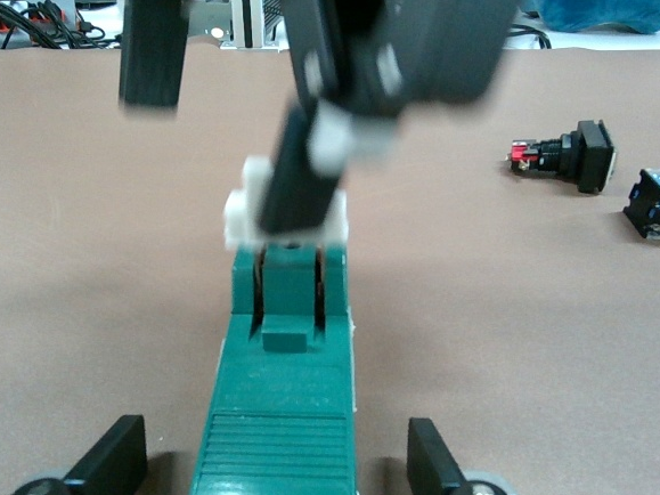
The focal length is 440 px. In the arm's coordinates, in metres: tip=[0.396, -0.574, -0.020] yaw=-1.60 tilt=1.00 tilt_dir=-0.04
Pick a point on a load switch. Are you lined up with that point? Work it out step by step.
Load switch: pixel (279, 397)
Spot straight below the gripper: (277, 443)
Error right in the image ≈ 0.002 m
Error up in the image ≈ -0.011 m (measured in the arm's xy plane; from this camera angle, the point appears above the landing spot)
Image right, in the arm's axes = (cos(yaw), sin(yaw)) = (cos(-1.60), sin(-1.60)) = (-0.029, -1.000)
Image up, in the arm's axes = (-sin(yaw), cos(yaw)) = (1.000, -0.029)
Move = error right × image right + error up × image up = 0.002 × (-0.029, -1.000) + (-0.011) × (1.000, -0.029) = (-0.011, -0.002) m
Goal = tip + move = (0.396, -0.574) + (-0.011, -0.002) = (0.385, -0.576) m
Length of the move = √((-0.011)² + (-0.002)²) = 0.011 m
Lined up (within 0.02 m)? 0.011 < 0.02, so yes
